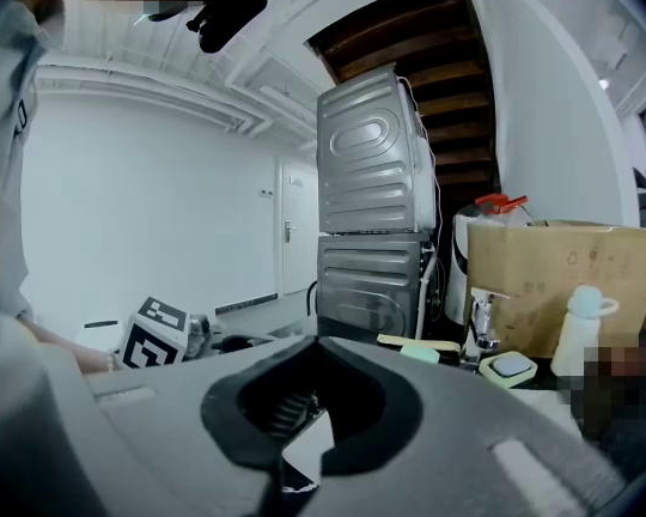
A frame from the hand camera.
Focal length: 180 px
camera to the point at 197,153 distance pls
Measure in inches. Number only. 61.5
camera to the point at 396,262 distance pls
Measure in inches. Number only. 28.4
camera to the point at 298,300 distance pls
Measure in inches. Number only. 102.5
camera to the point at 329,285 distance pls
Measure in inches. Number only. 36.9
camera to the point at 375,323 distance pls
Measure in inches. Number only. 31.6
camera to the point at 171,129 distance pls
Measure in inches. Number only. 50.2
